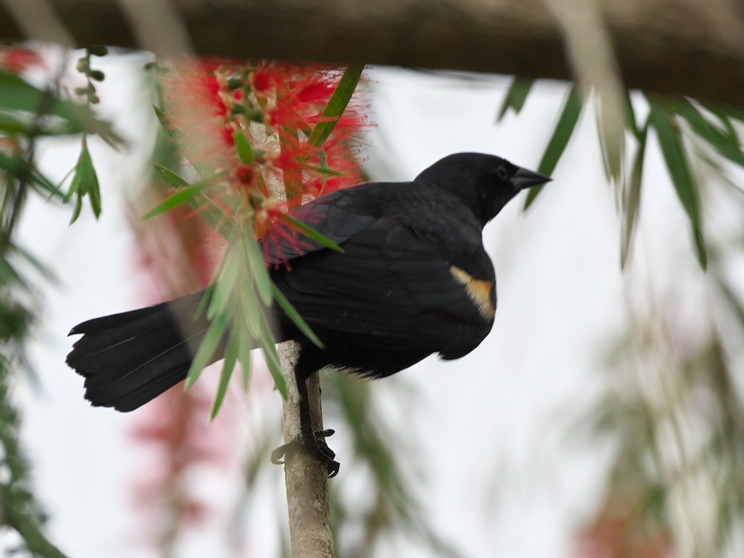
1. Now determine: the surface at (26, 2) or the black bird at (342, 293), which is farther from the camera?
black bird at (342, 293)
2. Now determine: the narrow pointed leaf at (679, 173) or the surface at (258, 25), which is farther from the camera?
narrow pointed leaf at (679, 173)
3. Now determine: the green leaf at (16, 95) or the surface at (546, 50), which is farther from the camera?
green leaf at (16, 95)
4. How far is the surface at (389, 20) from me, looking through this camera, in centimetres? Digits only.
38.9
5. How much is the distance from the narrow pointed leaf at (679, 173) to the surface at (258, 25), in centimetres? Digits only.
26.6
